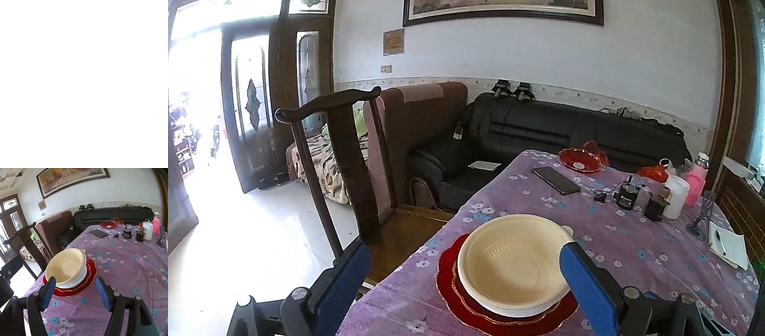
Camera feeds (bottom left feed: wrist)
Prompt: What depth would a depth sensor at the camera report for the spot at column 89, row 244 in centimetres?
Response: Approximately 49.3 cm.

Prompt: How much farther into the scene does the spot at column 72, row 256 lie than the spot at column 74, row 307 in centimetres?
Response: Approximately 8.9 cm.

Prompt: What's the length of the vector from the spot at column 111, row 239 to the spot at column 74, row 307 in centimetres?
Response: Approximately 44.5 cm.

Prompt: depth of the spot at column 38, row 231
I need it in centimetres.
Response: Approximately 120.6 cm.

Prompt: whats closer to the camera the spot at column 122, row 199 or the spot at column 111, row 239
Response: The spot at column 111, row 239.

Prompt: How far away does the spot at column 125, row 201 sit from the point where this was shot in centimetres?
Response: Approximately 126.4 cm.

